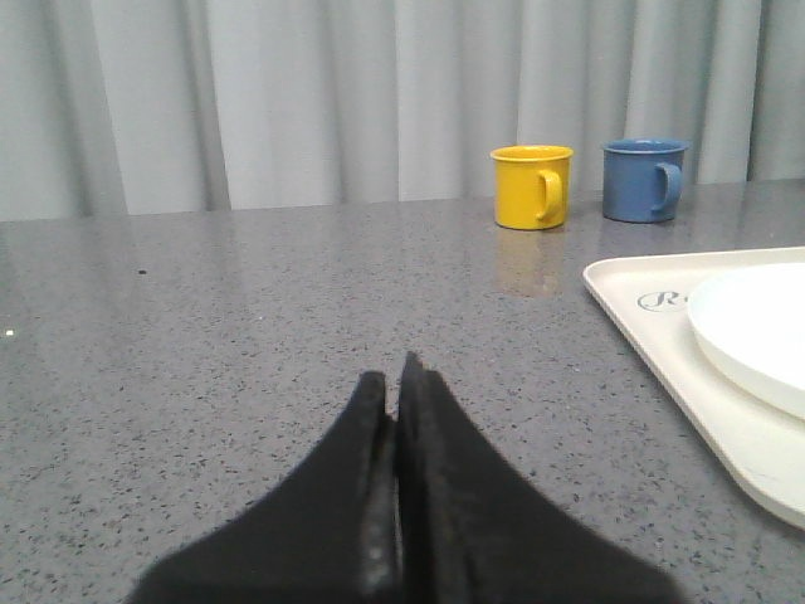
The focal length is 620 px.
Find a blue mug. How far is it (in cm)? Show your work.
Pixel: (642, 166)
Edge pixels: (604, 180), (681, 180)
Size in the image = 681 - 604 = 77 px
Real size ~ 7.0 cm
Distance from the camera = focal length * real size / size in the image = 620 * 7.0 / 77 = 56.4 cm
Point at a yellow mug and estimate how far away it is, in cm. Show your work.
Pixel: (532, 173)
Edge pixels: (497, 187), (567, 187)
Size in the image = 567 - 497 = 70 px
Real size ~ 6.5 cm
Distance from the camera = focal length * real size / size in the image = 620 * 6.5 / 70 = 57.6 cm
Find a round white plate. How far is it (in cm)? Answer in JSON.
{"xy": [745, 311], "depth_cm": 36.7}
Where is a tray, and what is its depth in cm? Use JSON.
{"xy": [756, 439], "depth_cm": 26.0}
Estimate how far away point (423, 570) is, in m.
0.080
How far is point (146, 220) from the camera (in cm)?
71.7
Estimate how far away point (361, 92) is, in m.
0.706
